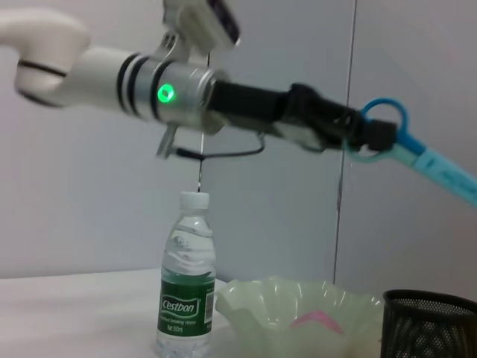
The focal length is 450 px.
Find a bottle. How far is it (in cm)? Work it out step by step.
Location: (186, 306)
Edges: (162, 273), (215, 277)
Size in pixels = sqrt((215 - 162)**2 + (277 - 273)**2) = 53 px
Actual size ~ 5.7 cm
Depth = focal length * actual size / size in pixels = 450 * 5.7 / 53 = 48.4 cm
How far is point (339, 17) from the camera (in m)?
0.68
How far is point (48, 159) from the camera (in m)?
0.81
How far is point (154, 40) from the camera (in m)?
0.92
